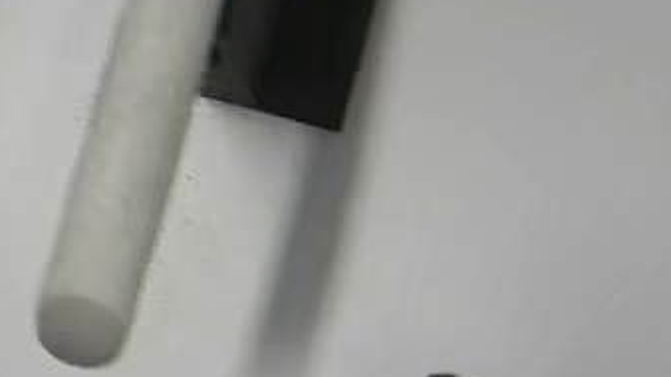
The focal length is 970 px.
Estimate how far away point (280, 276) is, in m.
0.327
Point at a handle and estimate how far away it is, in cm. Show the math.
Position in the image: (128, 165)
Edges: (105, 74), (193, 99)
Size in pixels = √((193 − 105)² + (99 − 74)²) = 91 px
Actual size ≈ 1.8 cm
Distance = focal length × actual size / size in pixels = 970 × 1.8 / 91 = 19.2 cm
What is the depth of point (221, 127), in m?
0.329
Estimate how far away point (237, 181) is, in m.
0.329
